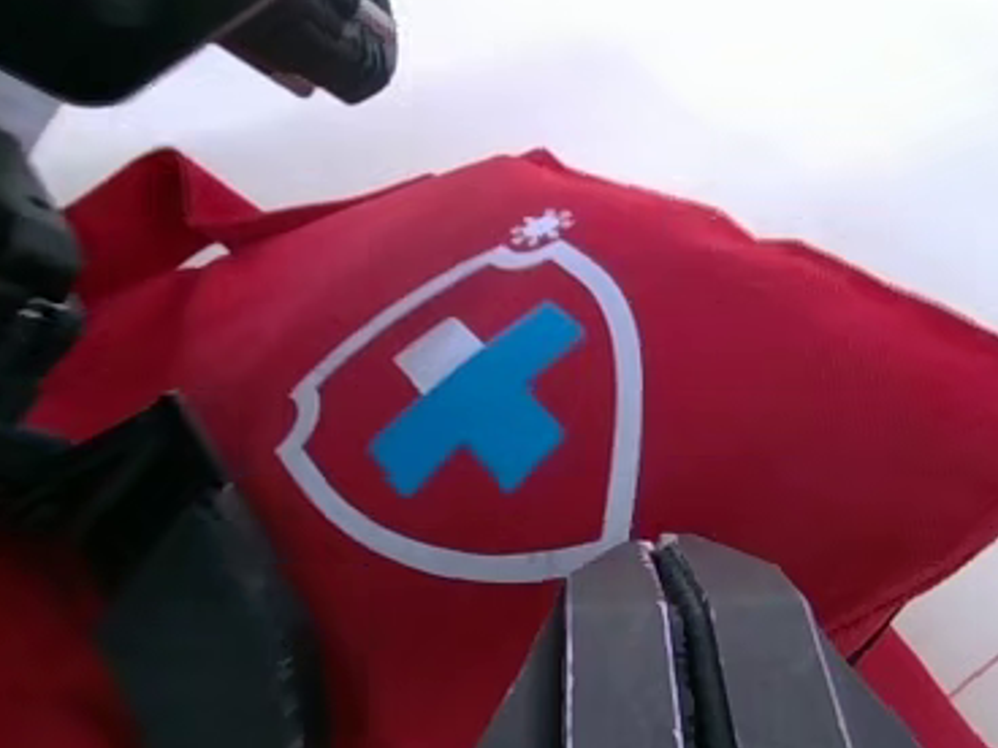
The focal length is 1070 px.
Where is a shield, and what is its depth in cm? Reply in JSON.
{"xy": [527, 532], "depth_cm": 13.2}
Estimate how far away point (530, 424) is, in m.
0.14
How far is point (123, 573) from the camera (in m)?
0.15
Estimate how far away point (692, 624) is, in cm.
7.5
